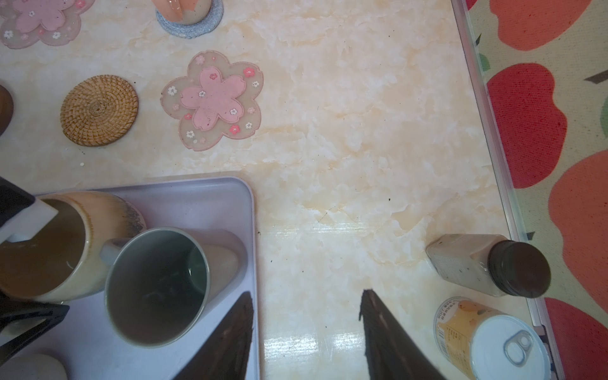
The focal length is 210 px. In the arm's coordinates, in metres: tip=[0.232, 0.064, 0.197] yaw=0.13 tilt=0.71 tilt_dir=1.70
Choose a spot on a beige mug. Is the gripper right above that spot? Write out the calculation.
Beige mug: at (184, 12)
Going straight down, the gripper lands at: (305, 260)
Error right in the image ≈ -0.179 m
Error up in the image ≈ 0.330 m
Image right, in the arm's axes = (cos(yaw), sin(yaw)) = (cos(0.13), sin(0.13)) = (0.992, 0.130)
Image up, in the arm's axes = (-sin(yaw), cos(yaw)) = (-0.130, 0.992)
Move = error right * image right + error up * image up = -0.179 * (0.992, 0.130) + 0.330 * (-0.130, 0.992) = (-0.220, 0.304) m
Goal = tip + move = (0.232, 0.064) + (-0.220, 0.304) = (0.012, 0.368) m
Distance to move = sqrt((-0.220)^2 + 0.304^2) = 0.375 m
Lined up (within 0.02 m)? 0.375 >= 0.02, so no
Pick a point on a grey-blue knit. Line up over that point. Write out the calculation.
Grey-blue knit: at (205, 25)
Going straight down, the gripper lands at: (305, 260)
Error right in the image ≈ -0.161 m
Error up in the image ≈ 0.340 m
Image right, in the arm's axes = (cos(yaw), sin(yaw)) = (cos(0.13), sin(0.13)) = (0.992, 0.130)
Image up, in the arm's axes = (-sin(yaw), cos(yaw)) = (-0.130, 0.992)
Move = error right * image right + error up * image up = -0.161 * (0.992, 0.130) + 0.340 * (-0.130, 0.992) = (-0.204, 0.316) m
Goal = tip + move = (0.232, 0.064) + (-0.204, 0.316) = (0.028, 0.380) m
Distance to move = sqrt((-0.204)^2 + 0.316^2) = 0.376 m
Lined up already (within 0.02 m)? 0.376 >= 0.02, so no
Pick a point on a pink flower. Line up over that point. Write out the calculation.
Pink flower: at (214, 106)
Going straight down, the gripper lands at: (305, 260)
Error right in the image ≈ -0.136 m
Error up in the image ≈ 0.206 m
Image right, in the arm's axes = (cos(yaw), sin(yaw)) = (cos(0.13), sin(0.13)) = (0.992, 0.130)
Image up, in the arm's axes = (-sin(yaw), cos(yaw)) = (-0.130, 0.992)
Move = error right * image right + error up * image up = -0.136 * (0.992, 0.130) + 0.206 * (-0.130, 0.992) = (-0.162, 0.187) m
Goal = tip + move = (0.232, 0.064) + (-0.162, 0.187) = (0.070, 0.251) m
Distance to move = sqrt((-0.162)^2 + 0.187^2) = 0.247 m
Lined up already (within 0.02 m)? 0.247 >= 0.02, so no
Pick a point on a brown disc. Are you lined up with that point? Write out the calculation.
Brown disc: at (100, 104)
Going straight down, the gripper lands at: (305, 260)
Error right in the image ≈ -0.303 m
Error up in the image ≈ 0.206 m
Image right, in the arm's axes = (cos(yaw), sin(yaw)) = (cos(0.13), sin(0.13)) = (0.992, 0.130)
Image up, in the arm's axes = (-sin(yaw), cos(yaw)) = (-0.130, 0.992)
Move = error right * image right + error up * image up = -0.303 * (0.992, 0.130) + 0.206 * (-0.130, 0.992) = (-0.327, 0.165) m
Goal = tip + move = (0.232, 0.064) + (-0.327, 0.165) = (-0.095, 0.229) m
Distance to move = sqrt((-0.327)^2 + 0.165^2) = 0.366 m
Lined up (within 0.02 m)? 0.366 >= 0.02, so no
